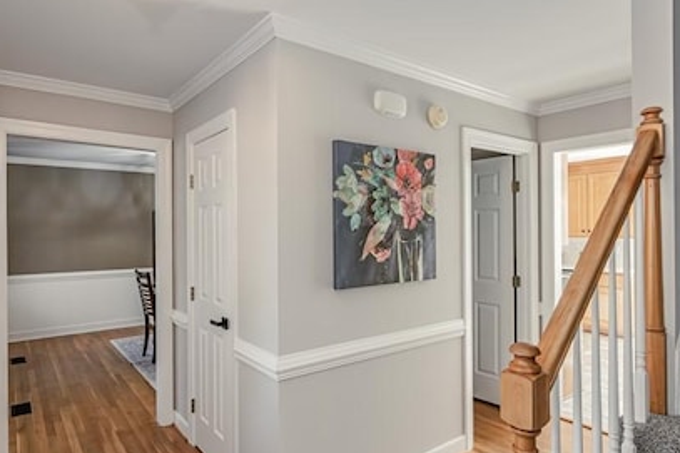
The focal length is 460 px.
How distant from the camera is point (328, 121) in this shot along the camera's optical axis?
2.37m

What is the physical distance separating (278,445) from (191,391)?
4.01ft

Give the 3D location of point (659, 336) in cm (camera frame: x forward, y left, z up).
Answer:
(149, -103, -36)

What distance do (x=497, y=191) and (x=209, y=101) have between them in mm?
2363

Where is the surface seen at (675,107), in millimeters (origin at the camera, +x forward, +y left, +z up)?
(1527, -1101, 388)

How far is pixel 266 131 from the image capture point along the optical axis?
7.42 feet

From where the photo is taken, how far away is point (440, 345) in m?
2.91

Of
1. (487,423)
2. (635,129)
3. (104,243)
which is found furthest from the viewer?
(104,243)

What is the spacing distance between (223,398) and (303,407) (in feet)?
2.30

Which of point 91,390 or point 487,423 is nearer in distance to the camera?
point 487,423

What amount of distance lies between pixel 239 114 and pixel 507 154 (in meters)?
2.25

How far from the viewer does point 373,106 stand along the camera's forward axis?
100.0 inches

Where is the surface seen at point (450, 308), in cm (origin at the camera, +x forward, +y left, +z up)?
(299, -71, -53)

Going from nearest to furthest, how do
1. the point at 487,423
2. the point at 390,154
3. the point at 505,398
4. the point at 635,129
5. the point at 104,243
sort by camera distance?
the point at 505,398 → the point at 635,129 → the point at 390,154 → the point at 487,423 → the point at 104,243

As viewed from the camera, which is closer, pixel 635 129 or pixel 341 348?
pixel 635 129

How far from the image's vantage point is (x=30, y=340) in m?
5.94

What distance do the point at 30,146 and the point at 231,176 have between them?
4.27 m

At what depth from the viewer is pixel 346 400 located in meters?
2.41

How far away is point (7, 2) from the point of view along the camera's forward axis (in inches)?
78.7

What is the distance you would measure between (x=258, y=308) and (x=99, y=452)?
1692mm

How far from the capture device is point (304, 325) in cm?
225

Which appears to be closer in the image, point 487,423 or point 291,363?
point 291,363

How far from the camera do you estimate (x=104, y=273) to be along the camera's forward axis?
6629mm
